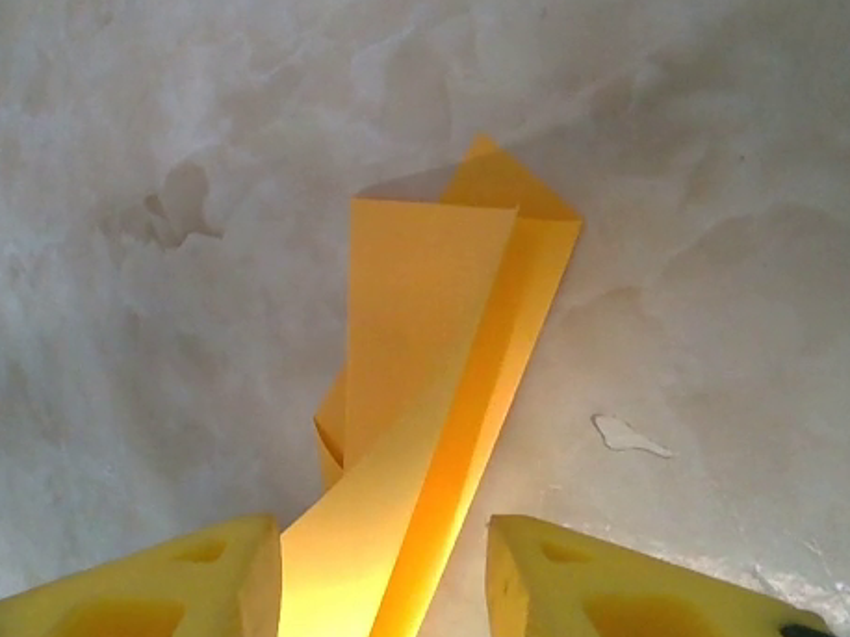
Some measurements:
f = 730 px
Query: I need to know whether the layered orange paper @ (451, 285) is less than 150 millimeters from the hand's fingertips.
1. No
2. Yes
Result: 2
